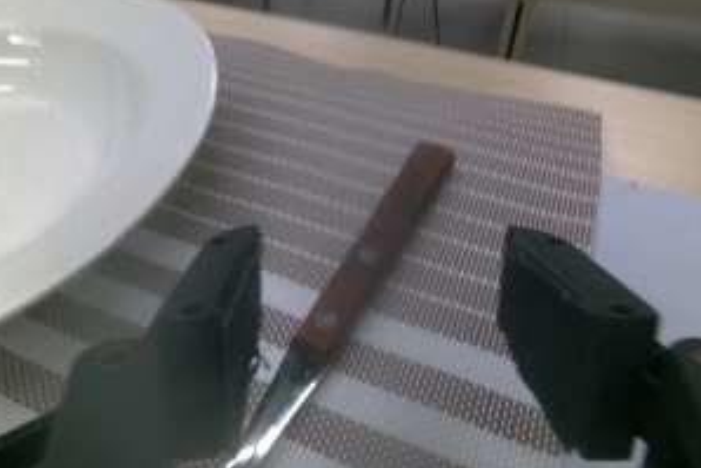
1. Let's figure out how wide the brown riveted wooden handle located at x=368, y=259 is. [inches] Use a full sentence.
In reality, the brown riveted wooden handle located at x=368, y=259 is 0.5 in wide.
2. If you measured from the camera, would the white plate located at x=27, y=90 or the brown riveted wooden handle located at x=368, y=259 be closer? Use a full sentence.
Between the white plate located at x=27, y=90 and the brown riveted wooden handle located at x=368, y=259, the one more in the foreground is the brown riveted wooden handle.
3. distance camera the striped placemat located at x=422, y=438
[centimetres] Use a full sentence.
The striped placemat located at x=422, y=438 has a depth from the camera of 13.1 cm.
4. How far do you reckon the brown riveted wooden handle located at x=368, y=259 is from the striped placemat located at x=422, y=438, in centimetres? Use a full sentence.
Between the brown riveted wooden handle located at x=368, y=259 and the striped placemat located at x=422, y=438, the distance is 5.5 cm.
